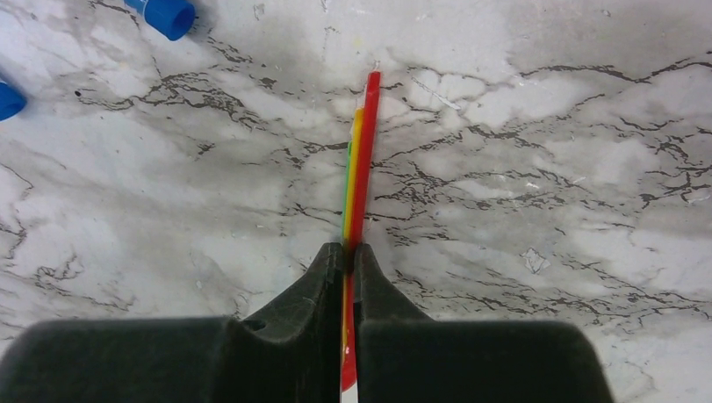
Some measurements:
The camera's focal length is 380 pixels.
farther target (point [418, 63], point [370, 245]): point [370, 245]
point [561, 65] camera range: 11.2 cm
farther item, point [629, 154] vs point [6, 189]: point [6, 189]
Euclidean distance point [370, 245] to point [561, 65]: 8.9 cm
